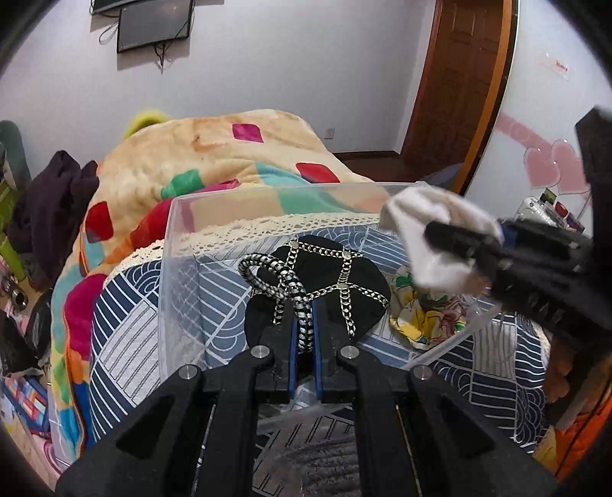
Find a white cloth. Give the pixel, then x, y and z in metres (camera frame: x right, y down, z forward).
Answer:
(419,252), at (0.072, 0.003, 0.139)

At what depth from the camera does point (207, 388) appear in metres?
0.061

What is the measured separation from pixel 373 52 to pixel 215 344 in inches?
78.61

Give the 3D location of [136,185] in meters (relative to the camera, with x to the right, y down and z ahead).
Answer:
(-0.369, -0.134, 0.402)

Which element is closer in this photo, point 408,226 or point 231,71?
point 408,226

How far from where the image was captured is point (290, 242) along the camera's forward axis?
19.7cm

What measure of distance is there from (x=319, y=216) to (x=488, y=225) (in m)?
0.188

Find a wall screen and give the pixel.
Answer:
[154, 23]

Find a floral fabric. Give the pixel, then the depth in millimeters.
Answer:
(420, 317), 170 millimeters

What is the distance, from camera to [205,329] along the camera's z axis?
0.530ft

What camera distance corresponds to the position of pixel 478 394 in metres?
0.135

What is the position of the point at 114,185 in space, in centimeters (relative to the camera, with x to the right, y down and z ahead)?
(-43.7, -14.2, 39.0)

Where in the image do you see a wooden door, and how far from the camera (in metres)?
(454, 77), 1.242 metres

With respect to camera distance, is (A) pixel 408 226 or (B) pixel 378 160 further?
(B) pixel 378 160

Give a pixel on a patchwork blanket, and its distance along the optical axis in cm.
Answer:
[229,161], 44.0 cm

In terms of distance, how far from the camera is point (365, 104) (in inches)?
63.66

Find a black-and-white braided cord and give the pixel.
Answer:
(285, 285)

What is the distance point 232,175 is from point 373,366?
1.395ft

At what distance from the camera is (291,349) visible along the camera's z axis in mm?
83

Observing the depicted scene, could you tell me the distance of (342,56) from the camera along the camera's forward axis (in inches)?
47.88

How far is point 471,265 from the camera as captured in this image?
0.371ft

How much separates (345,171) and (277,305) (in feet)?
1.633

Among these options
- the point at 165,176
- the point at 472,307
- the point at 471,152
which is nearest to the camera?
the point at 472,307
